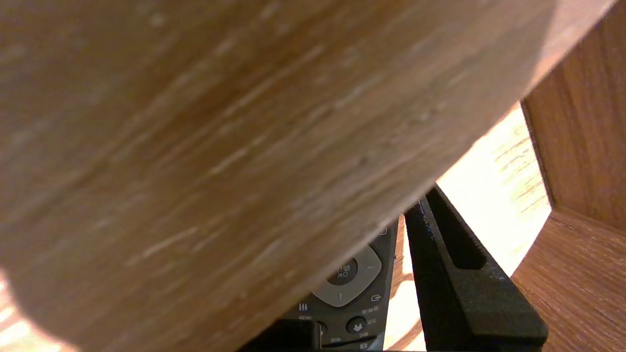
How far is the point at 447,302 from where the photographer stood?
0.076 meters

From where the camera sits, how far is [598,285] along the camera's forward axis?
0.507 ft

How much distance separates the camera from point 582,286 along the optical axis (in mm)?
160

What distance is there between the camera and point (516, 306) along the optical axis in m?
0.068

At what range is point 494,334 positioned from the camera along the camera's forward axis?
63 millimetres

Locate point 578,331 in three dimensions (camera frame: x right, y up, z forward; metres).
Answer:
(0.131, -0.077, 0.156)

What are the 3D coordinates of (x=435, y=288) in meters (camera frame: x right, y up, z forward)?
(0.033, -0.030, 0.085)

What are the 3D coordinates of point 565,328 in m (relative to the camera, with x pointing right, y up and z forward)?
(0.128, -0.078, 0.160)

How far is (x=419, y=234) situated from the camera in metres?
0.096

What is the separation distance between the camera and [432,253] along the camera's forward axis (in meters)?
0.086

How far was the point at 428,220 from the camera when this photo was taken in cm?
9.1

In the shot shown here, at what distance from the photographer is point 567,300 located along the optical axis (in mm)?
163

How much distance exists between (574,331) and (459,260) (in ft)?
0.418
